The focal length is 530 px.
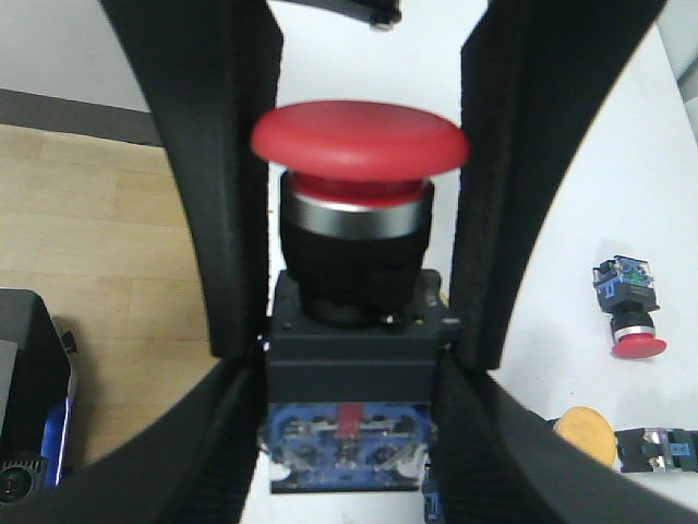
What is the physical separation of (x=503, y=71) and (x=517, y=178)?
17mm

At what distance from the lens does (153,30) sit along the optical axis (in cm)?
6.6

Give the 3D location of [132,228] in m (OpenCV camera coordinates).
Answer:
(-0.452, -0.045, 1.099)

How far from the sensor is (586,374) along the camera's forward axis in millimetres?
423

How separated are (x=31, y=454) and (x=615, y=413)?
748mm

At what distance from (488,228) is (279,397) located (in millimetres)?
50

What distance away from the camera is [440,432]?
102mm

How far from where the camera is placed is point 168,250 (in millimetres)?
1106

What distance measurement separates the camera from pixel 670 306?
477mm

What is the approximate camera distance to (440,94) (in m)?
0.515

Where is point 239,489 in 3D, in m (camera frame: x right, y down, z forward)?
(-0.020, 0.041, 0.093)

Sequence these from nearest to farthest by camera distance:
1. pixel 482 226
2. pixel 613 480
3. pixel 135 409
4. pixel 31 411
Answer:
pixel 613 480
pixel 482 226
pixel 31 411
pixel 135 409

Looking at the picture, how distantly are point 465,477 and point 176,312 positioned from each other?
1.049 m

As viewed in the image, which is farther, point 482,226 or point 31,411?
point 31,411

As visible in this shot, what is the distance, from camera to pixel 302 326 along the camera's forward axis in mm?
100

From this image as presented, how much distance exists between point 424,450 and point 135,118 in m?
1.122

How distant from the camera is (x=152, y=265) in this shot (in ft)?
3.555

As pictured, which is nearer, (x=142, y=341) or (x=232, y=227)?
(x=232, y=227)

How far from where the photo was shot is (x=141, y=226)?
1.107 m

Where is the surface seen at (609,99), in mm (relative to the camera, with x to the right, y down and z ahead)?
(263, -155, 555)

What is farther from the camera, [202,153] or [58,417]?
[58,417]

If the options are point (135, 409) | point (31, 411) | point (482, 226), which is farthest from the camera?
point (135, 409)

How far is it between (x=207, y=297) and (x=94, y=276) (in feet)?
3.492
